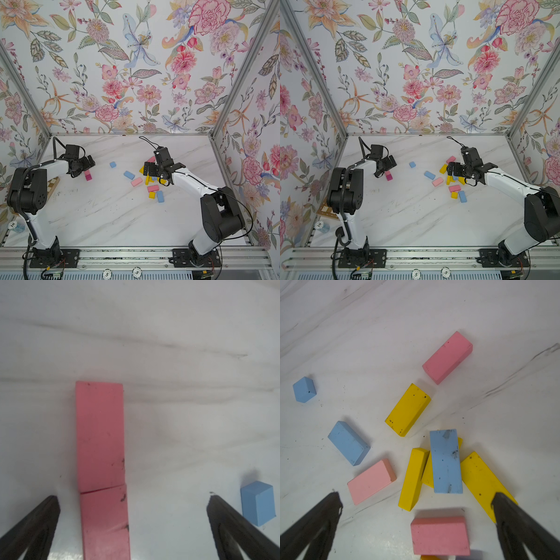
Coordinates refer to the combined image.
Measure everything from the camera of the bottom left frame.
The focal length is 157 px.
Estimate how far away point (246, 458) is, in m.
0.164
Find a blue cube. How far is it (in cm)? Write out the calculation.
Location: (257, 504)
Opposite edges: (241, 505), (274, 502)
Apparent span = √((274 - 241)² + (505 - 502)²) = 33 px
Actual span ≈ 3.2 cm
Distance from the camera = focal length · actual span / apparent span = 157 · 3.2 / 33 = 15.2 cm
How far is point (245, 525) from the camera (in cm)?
7.0
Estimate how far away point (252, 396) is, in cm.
16.8
